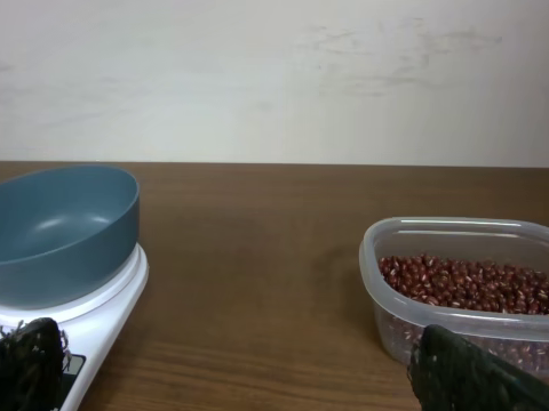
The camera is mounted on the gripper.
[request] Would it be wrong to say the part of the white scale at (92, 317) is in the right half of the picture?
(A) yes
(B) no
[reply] A
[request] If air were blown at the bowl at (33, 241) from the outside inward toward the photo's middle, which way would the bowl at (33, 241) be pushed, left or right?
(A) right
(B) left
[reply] A
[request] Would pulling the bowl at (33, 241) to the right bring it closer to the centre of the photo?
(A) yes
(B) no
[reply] A
